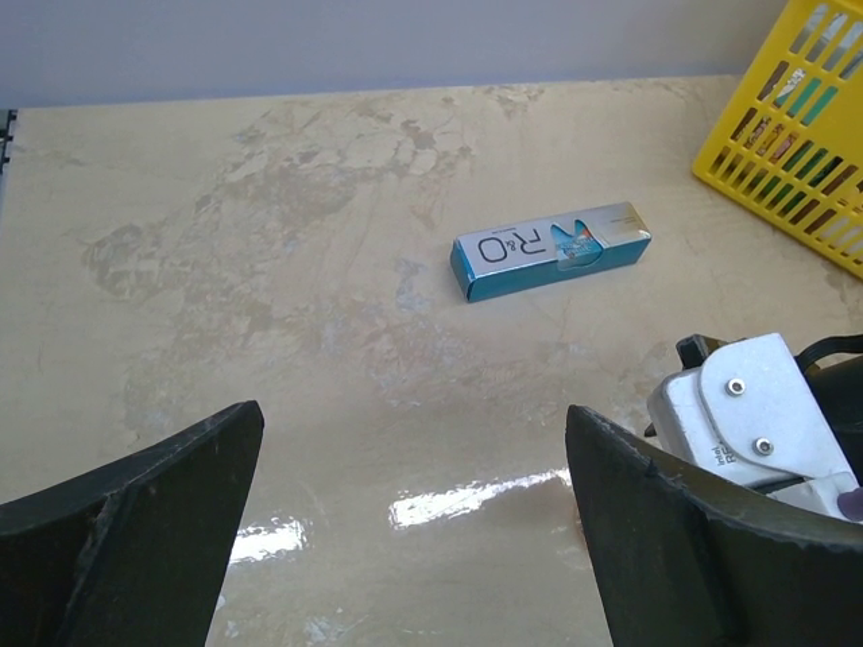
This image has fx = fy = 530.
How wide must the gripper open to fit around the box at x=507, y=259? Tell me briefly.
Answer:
Just about 5.9 cm.
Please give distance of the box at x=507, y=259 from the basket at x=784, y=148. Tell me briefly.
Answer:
It comes to 31.0 cm.
